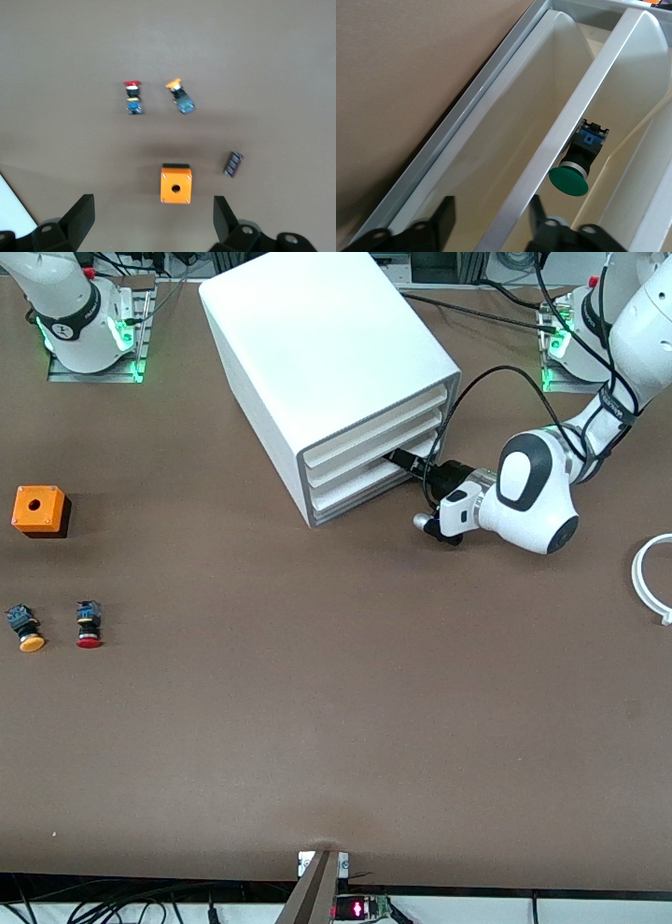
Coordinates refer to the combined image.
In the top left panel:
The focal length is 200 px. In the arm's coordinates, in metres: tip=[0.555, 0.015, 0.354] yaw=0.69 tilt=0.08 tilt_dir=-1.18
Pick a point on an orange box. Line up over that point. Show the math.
Orange box: at (176, 184)
Where the gripper would land: (166, 123)
Error right in the image ≈ 0.022 m
Error up in the image ≈ -0.139 m
Image right, in the arm's axes = (cos(yaw), sin(yaw)) = (cos(0.69), sin(0.69)) = (0.771, 0.637)
Image up, in the arm's axes = (-sin(yaw), cos(yaw)) = (-0.637, 0.771)
Move = error right × image right + error up × image up = 0.022 × (0.771, 0.637) + (-0.139) × (-0.637, 0.771) = (0.106, -0.093) m
Goal = tip + move = (0.555, 0.015) + (0.106, -0.093) = (0.661, -0.078) m
Distance to move = √(0.106² + (-0.093)²) = 0.141 m
Lined up before moving (within 0.02 m)? 0.141 ≥ 0.02, so no
